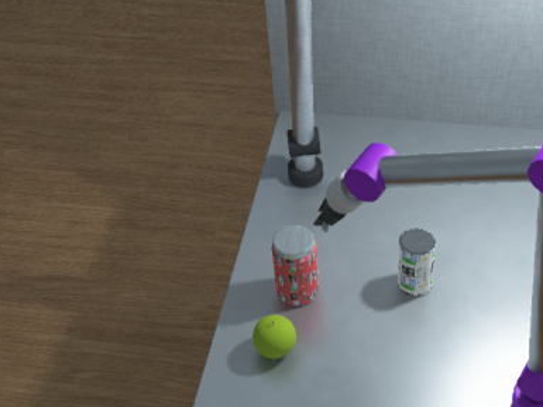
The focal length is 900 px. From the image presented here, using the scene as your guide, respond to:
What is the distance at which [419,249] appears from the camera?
1.590 meters

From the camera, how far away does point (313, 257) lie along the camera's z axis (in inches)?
63.23

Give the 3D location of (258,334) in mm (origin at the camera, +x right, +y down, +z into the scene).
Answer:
(-21, 225, 1566)

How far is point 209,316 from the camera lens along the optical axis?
8.241 feet

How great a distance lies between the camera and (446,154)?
1199 millimetres

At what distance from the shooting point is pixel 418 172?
1211 mm

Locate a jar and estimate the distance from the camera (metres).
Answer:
[295, 265], 1.592 metres

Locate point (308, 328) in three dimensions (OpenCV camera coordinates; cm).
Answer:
(6.7, 22.7, 164.0)

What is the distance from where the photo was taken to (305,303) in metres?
1.671

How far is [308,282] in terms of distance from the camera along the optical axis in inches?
64.36

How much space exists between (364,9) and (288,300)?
24.67 inches

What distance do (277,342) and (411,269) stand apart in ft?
0.908

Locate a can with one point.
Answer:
(416,261)

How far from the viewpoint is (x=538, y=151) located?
1.128m

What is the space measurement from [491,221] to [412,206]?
163 millimetres

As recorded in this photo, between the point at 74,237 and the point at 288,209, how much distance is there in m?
1.103
